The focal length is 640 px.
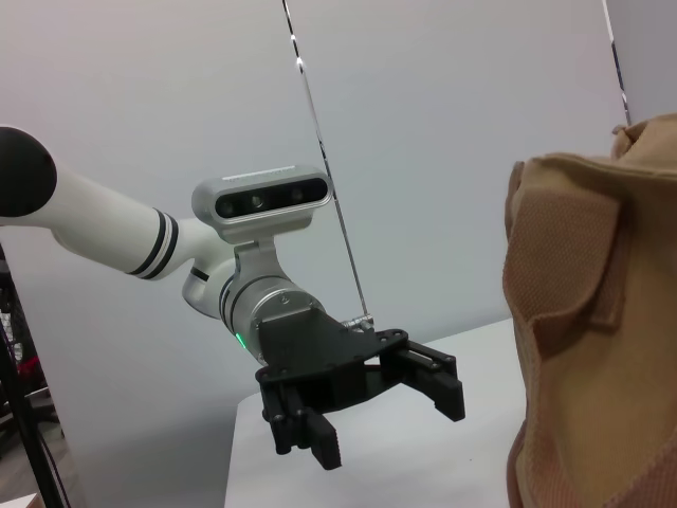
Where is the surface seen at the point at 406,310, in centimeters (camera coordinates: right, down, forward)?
(8.8, 8.0, 92.3)

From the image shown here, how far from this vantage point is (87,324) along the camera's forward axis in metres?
0.874

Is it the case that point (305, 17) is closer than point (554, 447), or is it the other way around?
point (554, 447)

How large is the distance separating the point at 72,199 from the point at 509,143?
592 mm

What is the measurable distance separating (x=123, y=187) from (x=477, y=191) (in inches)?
19.05

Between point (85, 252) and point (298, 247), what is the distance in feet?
1.276

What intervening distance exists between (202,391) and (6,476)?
199.0 cm

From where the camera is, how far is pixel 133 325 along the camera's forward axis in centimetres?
88.0

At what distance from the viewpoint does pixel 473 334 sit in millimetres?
922

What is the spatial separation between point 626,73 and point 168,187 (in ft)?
2.040

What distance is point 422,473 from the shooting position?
58.7 centimetres

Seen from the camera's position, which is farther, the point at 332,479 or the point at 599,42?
the point at 599,42

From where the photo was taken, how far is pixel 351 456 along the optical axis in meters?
0.652

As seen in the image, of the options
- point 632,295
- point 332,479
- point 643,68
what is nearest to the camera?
point 632,295

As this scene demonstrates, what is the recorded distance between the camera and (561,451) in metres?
0.273

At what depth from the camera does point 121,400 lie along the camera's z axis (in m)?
0.893

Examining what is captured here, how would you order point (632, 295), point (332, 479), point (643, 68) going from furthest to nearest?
point (643, 68) > point (332, 479) > point (632, 295)

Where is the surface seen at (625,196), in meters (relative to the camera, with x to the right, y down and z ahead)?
(0.114, -0.024, 0.262)

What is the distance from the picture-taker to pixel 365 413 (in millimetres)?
748

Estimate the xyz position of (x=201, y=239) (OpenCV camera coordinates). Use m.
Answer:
(-0.134, -0.015, 0.597)

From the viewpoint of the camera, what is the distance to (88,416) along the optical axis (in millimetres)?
892

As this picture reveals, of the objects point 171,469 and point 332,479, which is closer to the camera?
point 332,479

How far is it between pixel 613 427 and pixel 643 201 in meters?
0.093
